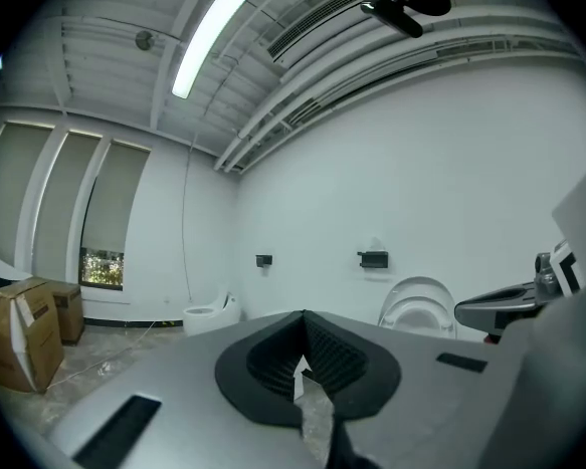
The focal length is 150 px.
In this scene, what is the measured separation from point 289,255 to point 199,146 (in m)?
2.227

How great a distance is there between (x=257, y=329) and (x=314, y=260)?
115.8 centimetres

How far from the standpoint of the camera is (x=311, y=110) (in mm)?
1368

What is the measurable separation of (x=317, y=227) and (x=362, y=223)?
385 mm

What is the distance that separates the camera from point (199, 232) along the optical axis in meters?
2.103

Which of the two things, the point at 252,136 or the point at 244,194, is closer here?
the point at 252,136

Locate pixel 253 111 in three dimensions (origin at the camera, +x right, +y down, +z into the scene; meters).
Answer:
(-0.528, -1.605, 1.655)

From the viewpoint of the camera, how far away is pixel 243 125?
1866 mm

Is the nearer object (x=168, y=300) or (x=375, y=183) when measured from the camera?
(x=375, y=183)

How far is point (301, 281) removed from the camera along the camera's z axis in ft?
4.160

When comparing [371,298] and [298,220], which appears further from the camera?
[298,220]

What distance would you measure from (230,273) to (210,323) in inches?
42.20

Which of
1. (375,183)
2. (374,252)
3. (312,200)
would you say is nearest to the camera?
(374,252)

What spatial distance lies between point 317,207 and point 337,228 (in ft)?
0.931

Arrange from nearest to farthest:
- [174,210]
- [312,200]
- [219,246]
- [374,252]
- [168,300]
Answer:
1. [374,252]
2. [312,200]
3. [168,300]
4. [174,210]
5. [219,246]

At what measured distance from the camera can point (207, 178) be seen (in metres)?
2.273

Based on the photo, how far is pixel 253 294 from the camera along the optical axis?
1.769m

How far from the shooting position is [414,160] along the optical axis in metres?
0.746

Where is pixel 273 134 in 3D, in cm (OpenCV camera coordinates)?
(-29.5, -149.1, 201.5)

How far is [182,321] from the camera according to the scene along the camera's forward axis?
1.697 meters

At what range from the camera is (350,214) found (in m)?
1.039

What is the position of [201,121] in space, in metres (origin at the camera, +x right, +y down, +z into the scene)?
(-1.320, -1.624, 1.706)

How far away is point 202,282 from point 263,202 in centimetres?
149.3
